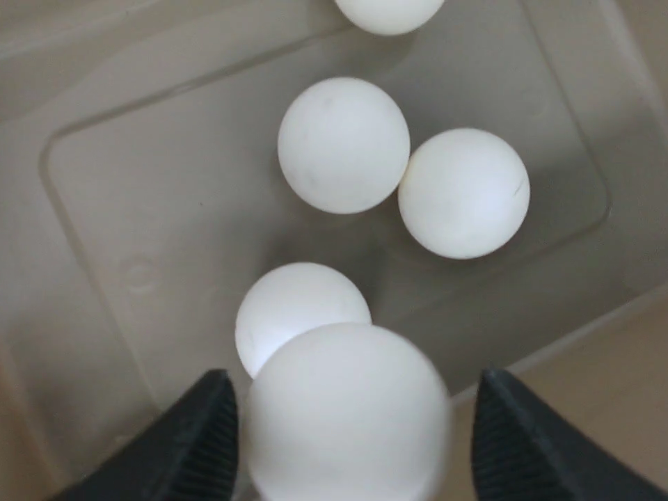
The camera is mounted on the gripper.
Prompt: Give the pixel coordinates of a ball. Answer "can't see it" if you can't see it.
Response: (346, 410)

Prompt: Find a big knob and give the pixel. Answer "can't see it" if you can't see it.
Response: can't see it

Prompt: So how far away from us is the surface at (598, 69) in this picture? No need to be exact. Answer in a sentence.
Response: I'd say 238mm.

